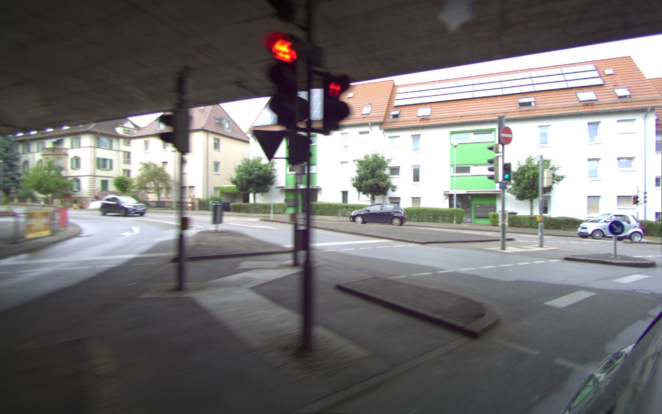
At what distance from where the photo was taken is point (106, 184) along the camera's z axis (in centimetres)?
5037

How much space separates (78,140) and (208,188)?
23923 millimetres

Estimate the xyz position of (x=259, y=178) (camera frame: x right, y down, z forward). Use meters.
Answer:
(-6.53, -2.34, 33.35)

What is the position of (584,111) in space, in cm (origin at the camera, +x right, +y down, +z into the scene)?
(1965, -667, 2610)

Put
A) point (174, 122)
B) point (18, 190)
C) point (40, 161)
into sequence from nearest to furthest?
point (174, 122), point (18, 190), point (40, 161)

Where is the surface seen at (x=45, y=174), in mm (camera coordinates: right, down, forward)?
(-38432, -3800, 46744)

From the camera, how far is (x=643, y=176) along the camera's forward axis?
24818 millimetres

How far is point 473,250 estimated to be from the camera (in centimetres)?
1046

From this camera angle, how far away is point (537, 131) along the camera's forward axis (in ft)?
89.6

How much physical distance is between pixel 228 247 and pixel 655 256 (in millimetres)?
13157

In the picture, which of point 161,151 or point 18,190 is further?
point 18,190

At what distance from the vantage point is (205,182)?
40629mm

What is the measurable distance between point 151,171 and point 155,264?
34616 mm

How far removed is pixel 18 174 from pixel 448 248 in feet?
218

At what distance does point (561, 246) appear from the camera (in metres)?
12.4

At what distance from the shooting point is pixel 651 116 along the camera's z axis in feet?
80.8

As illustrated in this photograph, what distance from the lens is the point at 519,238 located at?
1500 cm

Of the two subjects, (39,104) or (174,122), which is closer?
(174,122)

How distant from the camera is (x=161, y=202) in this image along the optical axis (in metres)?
37.3

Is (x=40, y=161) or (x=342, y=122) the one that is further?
(x=40, y=161)

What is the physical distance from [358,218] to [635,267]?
51.2ft

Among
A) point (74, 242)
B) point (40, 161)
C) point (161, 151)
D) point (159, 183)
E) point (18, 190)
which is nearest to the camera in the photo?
point (74, 242)

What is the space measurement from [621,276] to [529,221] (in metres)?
20.1
